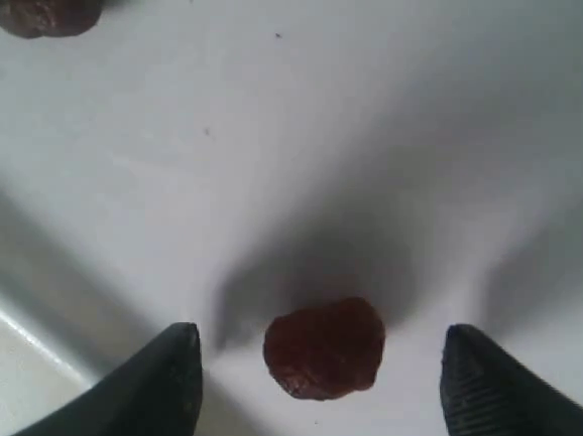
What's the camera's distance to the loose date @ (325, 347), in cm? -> 11.0 centimeters
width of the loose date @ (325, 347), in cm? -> 2.9 centimeters
